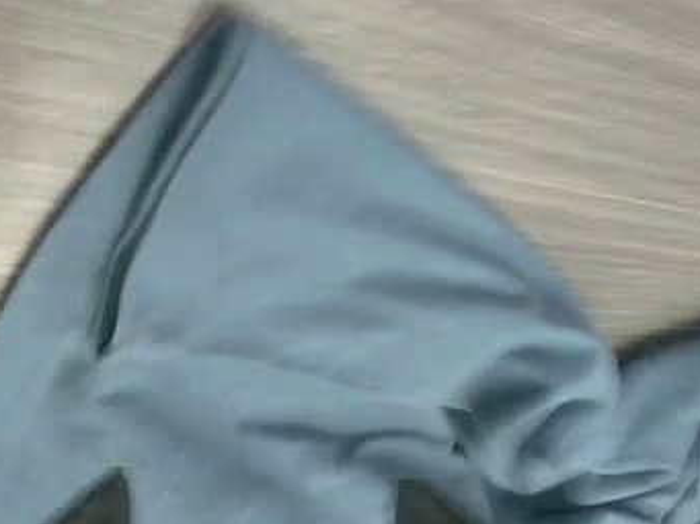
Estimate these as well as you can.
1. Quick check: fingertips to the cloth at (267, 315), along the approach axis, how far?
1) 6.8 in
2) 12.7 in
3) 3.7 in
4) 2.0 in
3) 3.7 in
